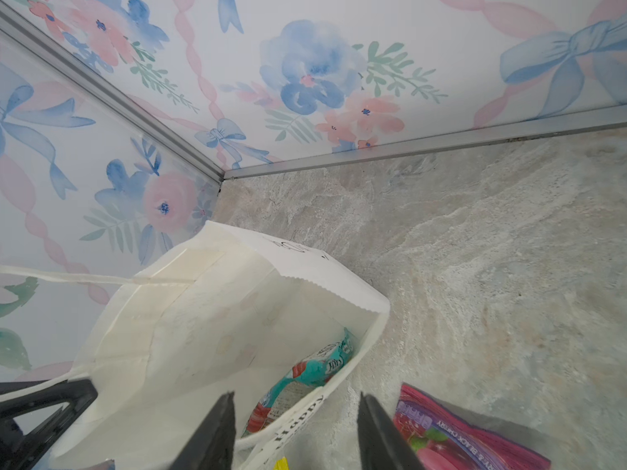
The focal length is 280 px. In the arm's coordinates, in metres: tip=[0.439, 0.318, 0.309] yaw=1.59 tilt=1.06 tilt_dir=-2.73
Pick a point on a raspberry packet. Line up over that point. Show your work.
Raspberry packet: at (477, 466)
Where the gripper would land: (446, 407)
Offset right in the picture ≈ 0.022 m
Offset up in the picture ≈ -0.043 m
Picture right, in the arm's axes = (cos(yaw), sin(yaw)) = (cos(1.59), sin(1.59)) = (-0.019, 1.000)
Picture up, in the arm's axes = (-sin(yaw), cos(yaw)) = (-1.000, -0.019)
Move = offset right · picture right + offset up · picture up = 0.022 · (-0.019, 1.000) + (-0.043) · (-1.000, -0.019) = (0.043, 0.023) m
Goal = tip + move = (0.439, 0.318) + (0.043, 0.023) = (0.482, 0.341) m
Distance to move = √(0.043² + 0.023²) = 0.049 m
Lined up before the move (within 0.02 m)? 0.049 ≥ 0.02, so no
